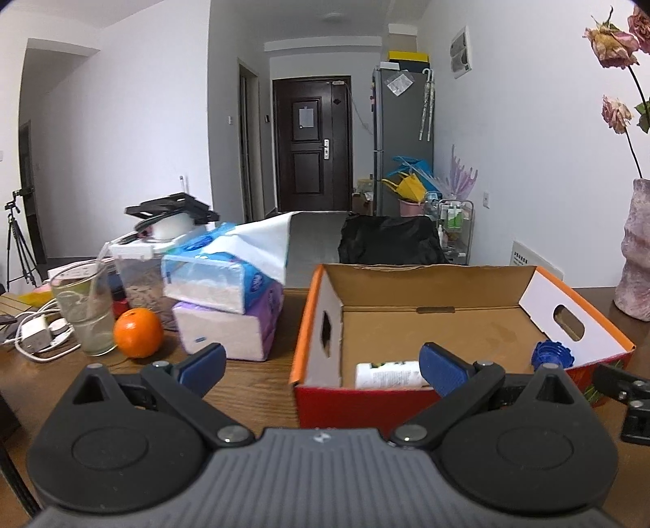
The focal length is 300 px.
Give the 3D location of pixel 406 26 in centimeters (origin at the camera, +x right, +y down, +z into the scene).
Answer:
(96.8, -285.5, 259.4)

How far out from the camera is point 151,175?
93.66 inches

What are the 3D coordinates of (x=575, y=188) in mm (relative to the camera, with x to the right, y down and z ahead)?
(909, -297, 787)

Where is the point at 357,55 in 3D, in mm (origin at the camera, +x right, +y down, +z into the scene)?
(493, -3182, 3656)

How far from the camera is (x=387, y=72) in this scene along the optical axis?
7.756ft

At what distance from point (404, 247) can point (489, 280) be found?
3.412 ft

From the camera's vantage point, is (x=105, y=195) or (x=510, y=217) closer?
(x=510, y=217)

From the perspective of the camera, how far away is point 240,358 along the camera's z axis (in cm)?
31.8

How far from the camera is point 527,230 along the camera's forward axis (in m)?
1.165

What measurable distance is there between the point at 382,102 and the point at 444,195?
116.1 cm

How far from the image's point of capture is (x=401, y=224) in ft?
4.673

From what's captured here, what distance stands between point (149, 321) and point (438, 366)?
319 mm

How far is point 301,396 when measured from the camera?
0.190 m

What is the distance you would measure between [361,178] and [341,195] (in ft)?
1.297

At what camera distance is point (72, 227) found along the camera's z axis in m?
2.625

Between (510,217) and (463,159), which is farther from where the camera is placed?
(463,159)

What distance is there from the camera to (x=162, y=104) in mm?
2130

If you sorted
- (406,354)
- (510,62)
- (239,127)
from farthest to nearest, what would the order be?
(239,127), (510,62), (406,354)

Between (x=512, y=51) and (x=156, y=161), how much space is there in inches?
110.08

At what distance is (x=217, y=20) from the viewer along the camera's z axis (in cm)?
198.0

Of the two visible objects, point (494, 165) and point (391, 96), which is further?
point (391, 96)

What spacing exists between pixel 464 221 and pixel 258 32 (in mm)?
3639

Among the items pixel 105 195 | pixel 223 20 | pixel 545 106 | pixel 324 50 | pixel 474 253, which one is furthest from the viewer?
pixel 324 50
